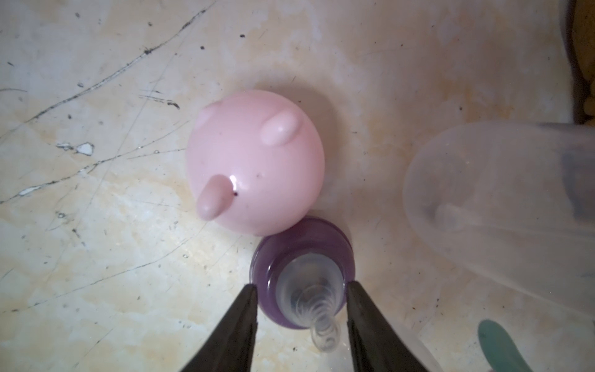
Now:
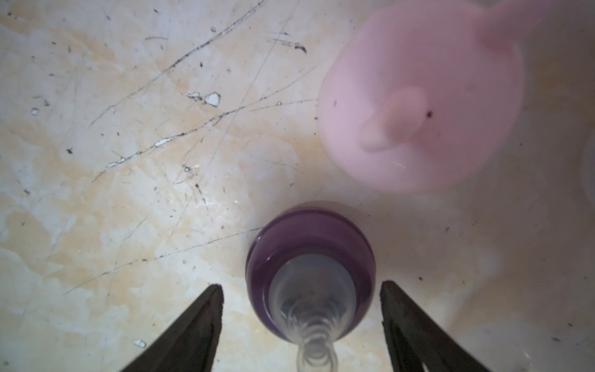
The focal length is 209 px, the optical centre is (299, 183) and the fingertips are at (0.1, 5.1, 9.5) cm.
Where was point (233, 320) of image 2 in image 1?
[126, 353]
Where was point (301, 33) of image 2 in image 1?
[172, 92]
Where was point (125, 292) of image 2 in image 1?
out of view
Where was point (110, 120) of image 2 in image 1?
out of view
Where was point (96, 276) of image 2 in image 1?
out of view
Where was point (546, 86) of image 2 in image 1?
[378, 137]
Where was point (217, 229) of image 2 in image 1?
[101, 270]
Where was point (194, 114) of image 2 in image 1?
[65, 162]
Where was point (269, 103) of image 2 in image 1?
[146, 152]
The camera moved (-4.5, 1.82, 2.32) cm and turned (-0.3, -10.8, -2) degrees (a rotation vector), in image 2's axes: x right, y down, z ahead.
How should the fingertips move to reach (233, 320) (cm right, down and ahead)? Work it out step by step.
In image 1: (126, 353)
Lens distortion: small
Without the rotation = (126, 353) rotated by (0.3, 10.8, 2) degrees = (180, 326)
Shift in x = 180 − 233 = -53 px
Pixels from centre = 180 − 299 = -119 px
Depth = (focal length × move right − pixels from centre × move ahead) / shift = (209 × (-4.5) − (-119) × 2.32) / (-53) = (-940.5 − (-276.08)) / (-53) = -664.42 / (-53) = 12.5 cm
Right of the camera ≈ -4.0 cm
Down from the camera ≈ 7.7 cm
From the fingertips = (right, down, depth) − fingertips = (-4.0, 7.7, 12.5) − (0.1, 5.1, 9.5) = (-4.1, 2.6, 3.0) cm
Is that point where the fingertips would close? no
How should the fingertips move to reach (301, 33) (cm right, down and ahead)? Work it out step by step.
In image 1: (172, 92)
Lens distortion: small
Without the rotation = (172, 92) rotated by (0.3, 10.8, 2) degrees = (224, 95)
Shift in x = 224 − 301 = -77 px
Pixels from centre = 224 − 299 = -75 px
Depth = (focal length × move right − pixels from centre × move ahead) / shift = (209 × (-4.5) − (-75) × 2.32) / (-77) = (-940.5 − (-174)) / (-77) = -766.5 / (-77) = 10.0 cm
Right of the camera ≈ 0.1 cm
Down from the camera ≈ -6.7 cm
From the fingertips = (right, down, depth) − fingertips = (0.1, -6.7, 10.0) − (0.1, 5.1, 9.5) = (0.0, -11.8, 0.5) cm
Is that point where the fingertips would close? no
